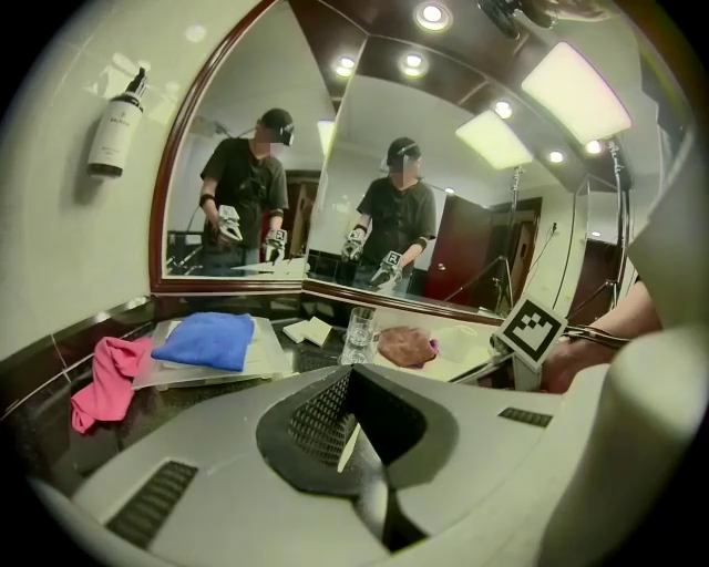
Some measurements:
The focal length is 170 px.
Report the depth value at the surface at <377, 323>. In cm, please. Return JSON.
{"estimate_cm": 52.0}
how far is the surface at <294, 263> from the surface at <463, 356> in real life
In cm, please. Return JSON.
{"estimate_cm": 59.1}
Straight-line distance, the surface at <343, 370> to the surface at <279, 274>? In cm, please. Return JSON.
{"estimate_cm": 39.9}
